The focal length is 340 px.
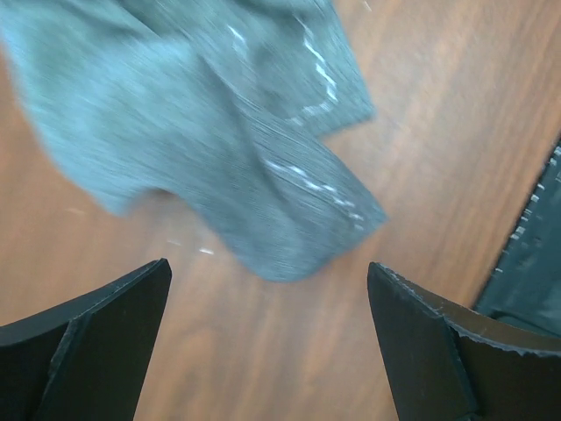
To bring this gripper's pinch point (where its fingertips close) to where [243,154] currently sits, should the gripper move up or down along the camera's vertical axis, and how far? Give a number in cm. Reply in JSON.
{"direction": "up", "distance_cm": 6.4}

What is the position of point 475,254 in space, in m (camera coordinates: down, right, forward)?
(0.030, 0.136, 0.243)

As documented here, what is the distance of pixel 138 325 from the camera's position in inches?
4.60

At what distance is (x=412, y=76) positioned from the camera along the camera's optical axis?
0.231m

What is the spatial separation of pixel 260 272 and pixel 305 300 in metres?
0.039

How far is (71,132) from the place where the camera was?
0.213 m

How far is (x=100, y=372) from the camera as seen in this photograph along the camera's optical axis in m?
0.092

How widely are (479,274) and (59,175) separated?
31.6 centimetres

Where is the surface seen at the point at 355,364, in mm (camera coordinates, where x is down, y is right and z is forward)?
(114, 52, 257)

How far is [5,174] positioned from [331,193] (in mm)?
243

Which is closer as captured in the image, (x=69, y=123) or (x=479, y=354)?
(x=479, y=354)

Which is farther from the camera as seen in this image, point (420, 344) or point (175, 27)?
point (175, 27)

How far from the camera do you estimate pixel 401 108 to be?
234mm

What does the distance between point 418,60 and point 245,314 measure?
21.7 centimetres

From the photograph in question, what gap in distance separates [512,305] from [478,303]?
23 millimetres

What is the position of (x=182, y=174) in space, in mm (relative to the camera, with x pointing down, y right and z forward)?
(-26, -70, 230)

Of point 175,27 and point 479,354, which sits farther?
point 175,27

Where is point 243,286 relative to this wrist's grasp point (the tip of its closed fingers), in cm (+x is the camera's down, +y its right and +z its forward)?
(3.0, -2.4, 10.6)

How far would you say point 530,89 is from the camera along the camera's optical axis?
22.8cm

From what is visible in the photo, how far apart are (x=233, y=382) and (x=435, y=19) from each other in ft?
0.980

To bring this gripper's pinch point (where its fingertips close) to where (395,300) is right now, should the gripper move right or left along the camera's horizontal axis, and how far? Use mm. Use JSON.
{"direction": "right", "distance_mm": 44}

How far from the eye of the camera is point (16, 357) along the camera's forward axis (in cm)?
6.3

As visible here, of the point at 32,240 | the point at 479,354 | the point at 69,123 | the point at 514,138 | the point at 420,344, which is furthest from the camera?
the point at 32,240

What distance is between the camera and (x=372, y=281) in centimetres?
14.1

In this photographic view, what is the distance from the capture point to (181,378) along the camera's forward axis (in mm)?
265

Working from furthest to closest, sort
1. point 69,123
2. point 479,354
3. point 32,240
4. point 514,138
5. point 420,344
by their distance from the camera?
point 32,240 > point 514,138 > point 69,123 > point 420,344 > point 479,354

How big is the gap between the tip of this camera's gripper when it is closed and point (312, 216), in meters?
0.103
